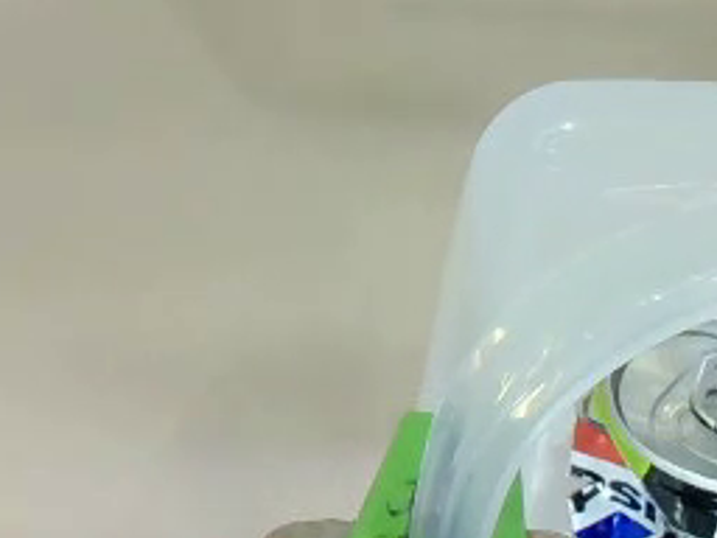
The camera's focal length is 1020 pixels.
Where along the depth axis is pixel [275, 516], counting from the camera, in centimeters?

Somewhere near 42.5 cm.

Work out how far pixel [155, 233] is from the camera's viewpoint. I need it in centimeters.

Pixel [155, 233] sits about 34.6 cm away.

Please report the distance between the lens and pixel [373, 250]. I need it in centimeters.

Its depth is about 36.1 cm.

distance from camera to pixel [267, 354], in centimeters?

Approximately 37.9 cm.

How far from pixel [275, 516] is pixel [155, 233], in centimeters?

The distance is about 14.6 cm.

